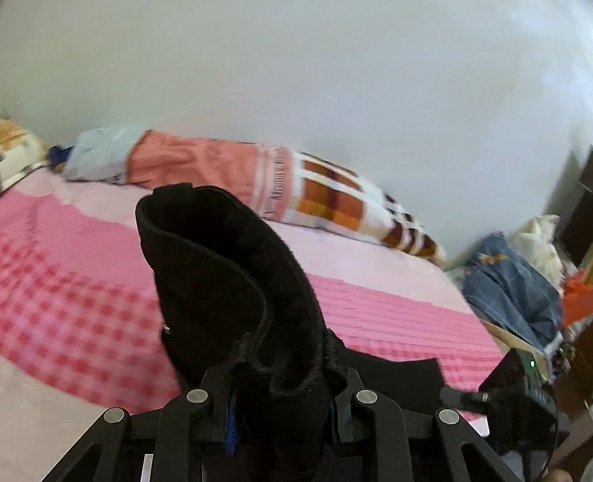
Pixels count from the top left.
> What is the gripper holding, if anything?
A piece of black fabric.
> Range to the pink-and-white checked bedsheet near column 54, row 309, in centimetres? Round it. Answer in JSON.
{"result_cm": 22}
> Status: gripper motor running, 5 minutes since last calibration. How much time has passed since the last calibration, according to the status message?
According to the status message, 5 minutes have passed since the last calibration.
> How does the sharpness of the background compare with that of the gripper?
The background appears softer and blurrier than the gripper.
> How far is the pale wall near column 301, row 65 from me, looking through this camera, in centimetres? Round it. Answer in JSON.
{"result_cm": 57}
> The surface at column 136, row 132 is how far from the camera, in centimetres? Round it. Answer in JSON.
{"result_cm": 53}
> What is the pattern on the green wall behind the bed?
The wall is pale and plain, not green.
